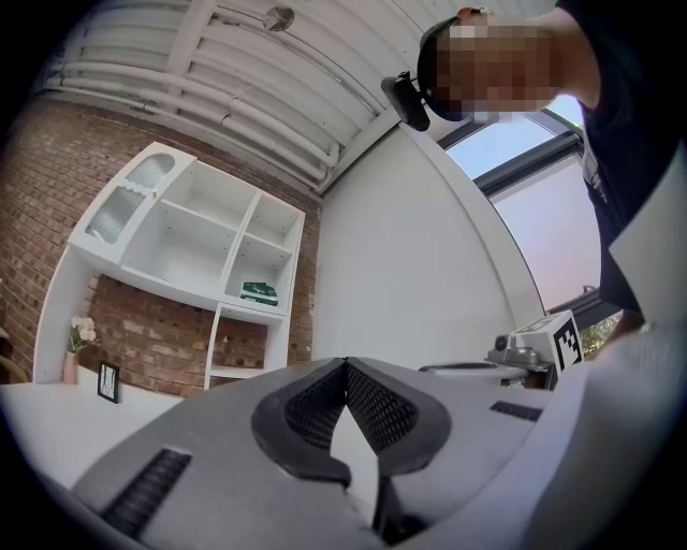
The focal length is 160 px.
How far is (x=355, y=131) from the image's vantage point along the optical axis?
4.276 feet

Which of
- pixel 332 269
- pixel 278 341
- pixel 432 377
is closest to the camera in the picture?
pixel 432 377

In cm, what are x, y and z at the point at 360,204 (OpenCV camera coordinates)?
(11.4, -52.1, 115.0)

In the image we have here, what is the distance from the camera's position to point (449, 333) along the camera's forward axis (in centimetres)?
49.7

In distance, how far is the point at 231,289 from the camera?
0.752 meters

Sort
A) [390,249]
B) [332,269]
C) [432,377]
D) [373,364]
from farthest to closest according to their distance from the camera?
[332,269]
[390,249]
[373,364]
[432,377]

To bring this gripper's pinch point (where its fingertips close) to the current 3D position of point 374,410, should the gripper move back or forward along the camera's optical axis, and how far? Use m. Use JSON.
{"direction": "back", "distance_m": 0.037}

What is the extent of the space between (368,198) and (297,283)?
31.59 inches

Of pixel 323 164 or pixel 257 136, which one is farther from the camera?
pixel 323 164

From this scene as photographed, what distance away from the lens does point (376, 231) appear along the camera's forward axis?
938 millimetres

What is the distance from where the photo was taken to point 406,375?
7.8 centimetres

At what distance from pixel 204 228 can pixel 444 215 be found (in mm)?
1109

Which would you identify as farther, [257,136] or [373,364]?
[257,136]

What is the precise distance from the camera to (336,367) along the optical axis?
0.311ft

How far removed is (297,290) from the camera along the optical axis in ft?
3.701

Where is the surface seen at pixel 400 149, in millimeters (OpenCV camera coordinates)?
(421, -937, 1007)

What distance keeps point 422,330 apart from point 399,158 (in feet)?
3.709

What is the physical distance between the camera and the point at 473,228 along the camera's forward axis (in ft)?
1.734

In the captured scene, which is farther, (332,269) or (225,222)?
(332,269)

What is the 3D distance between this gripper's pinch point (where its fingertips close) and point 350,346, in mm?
765

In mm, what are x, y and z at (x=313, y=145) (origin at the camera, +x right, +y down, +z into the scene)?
(-250, -1045, 1099)

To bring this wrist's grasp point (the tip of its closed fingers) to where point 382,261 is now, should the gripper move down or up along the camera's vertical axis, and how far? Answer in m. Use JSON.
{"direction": "up", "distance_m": 0.120}

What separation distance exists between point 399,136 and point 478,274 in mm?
1287

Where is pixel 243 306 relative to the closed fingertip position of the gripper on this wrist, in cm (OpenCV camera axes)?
(-41.0, 7.5, 46.3)

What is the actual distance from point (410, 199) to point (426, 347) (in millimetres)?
748

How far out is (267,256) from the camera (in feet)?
2.739

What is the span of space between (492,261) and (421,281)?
283 mm
